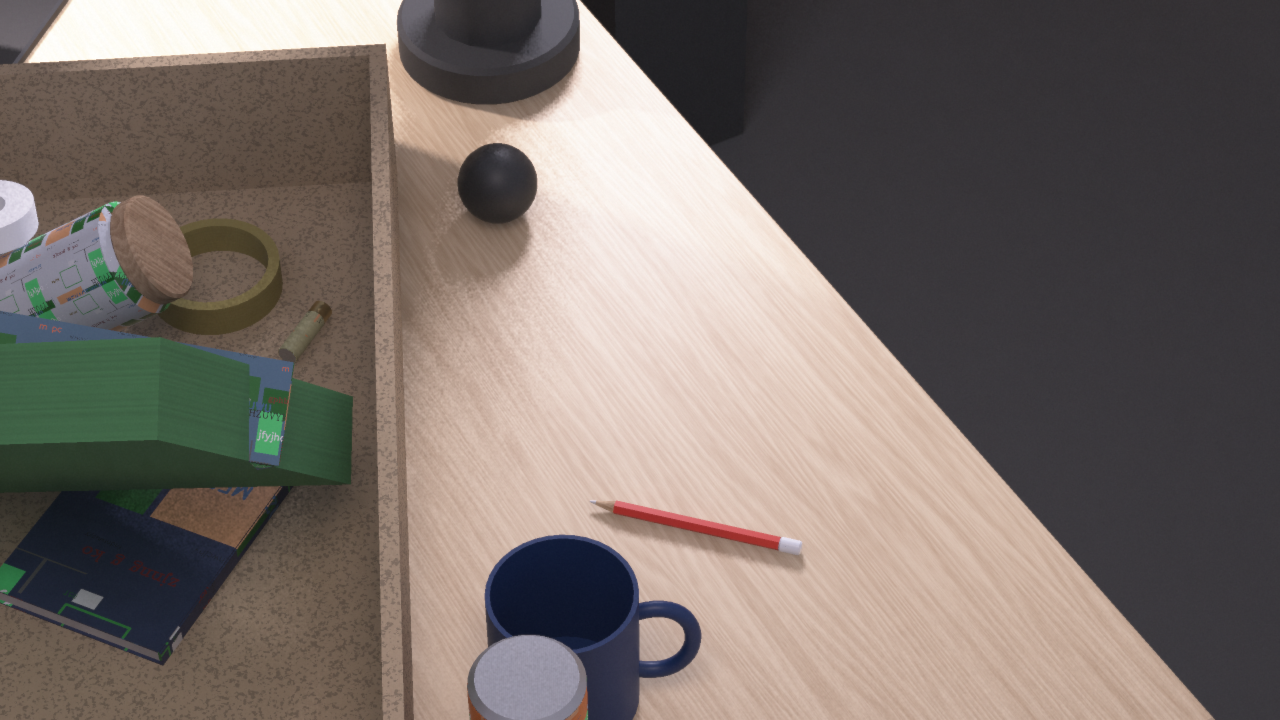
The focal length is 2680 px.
<question>Estimate the distance from the camera to the jar at column 100, row 268. Use a full sentence.</question>
<answer>Relative to the camera, the jar at column 100, row 268 sits at a depth of 171 centimeters.</answer>
<question>Please report the distance between the lens and the battery at column 305, row 331. Use a full sentence.</question>
<answer>The battery at column 305, row 331 is at a depth of 181 centimeters.</answer>
<question>Depth estimate for the ball at column 497, row 183, please. Use a full sentence.</question>
<answer>The camera is separated from the ball at column 497, row 183 by 186 centimeters.</answer>
<question>what is distance between the battery at column 305, row 331 and the spot at column 15, row 101
Use a full sentence.</question>
<answer>A straight line from the battery at column 305, row 331 to the spot at column 15, row 101 would be 26 centimeters long.</answer>
<question>How far apart are the spot at column 400, row 494 and the jar at column 100, row 268 in real space, point to point? Use a full sentence.</question>
<answer>Between the spot at column 400, row 494 and the jar at column 100, row 268, the distance is 26 centimeters.</answer>
<question>Camera-to-spot at column 1108, row 255 range? Use a full sentence.</question>
<answer>The depth at the spot at column 1108, row 255 is 304 centimeters.</answer>
<question>How far into the scene is the spot at column 203, row 650, counting from the camera? Use a full sentence.</question>
<answer>From the viewpoint of this photo, the spot at column 203, row 650 is 163 centimeters away.</answer>
